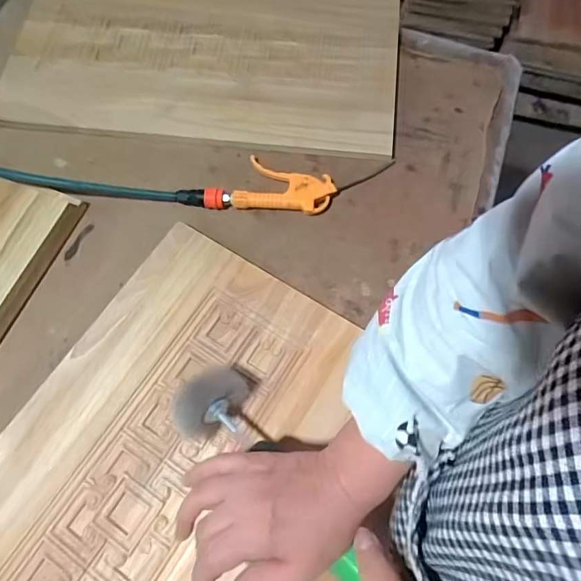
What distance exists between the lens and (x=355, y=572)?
1.174ft

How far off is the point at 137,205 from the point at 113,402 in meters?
0.254

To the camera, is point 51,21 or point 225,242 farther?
point 51,21

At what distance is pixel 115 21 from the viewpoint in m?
0.684

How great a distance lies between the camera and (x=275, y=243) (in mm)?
564

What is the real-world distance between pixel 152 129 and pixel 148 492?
0.452m

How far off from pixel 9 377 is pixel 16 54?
1.530 ft

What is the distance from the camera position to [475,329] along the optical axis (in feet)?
0.848

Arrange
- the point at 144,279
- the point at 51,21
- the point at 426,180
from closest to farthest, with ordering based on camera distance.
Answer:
the point at 144,279
the point at 426,180
the point at 51,21

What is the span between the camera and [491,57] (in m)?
0.644

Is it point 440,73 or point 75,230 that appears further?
point 440,73

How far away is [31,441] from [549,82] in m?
1.562

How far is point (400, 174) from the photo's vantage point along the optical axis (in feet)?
1.936

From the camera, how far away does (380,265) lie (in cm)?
54.8

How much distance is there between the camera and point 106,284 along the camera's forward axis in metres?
0.562

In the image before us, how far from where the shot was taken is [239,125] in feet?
1.996

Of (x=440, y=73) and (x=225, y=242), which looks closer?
(x=225, y=242)

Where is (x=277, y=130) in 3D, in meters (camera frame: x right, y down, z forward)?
(-0.017, -0.219, 0.603)

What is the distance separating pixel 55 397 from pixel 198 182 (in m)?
0.314

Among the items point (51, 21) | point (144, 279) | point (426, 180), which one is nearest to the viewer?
point (144, 279)

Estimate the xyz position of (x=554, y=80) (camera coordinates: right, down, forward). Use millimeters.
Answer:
(806, -641, 1314)

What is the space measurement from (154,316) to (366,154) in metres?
0.342

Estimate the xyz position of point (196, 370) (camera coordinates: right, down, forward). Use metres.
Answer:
(-0.104, 0.089, 0.503)
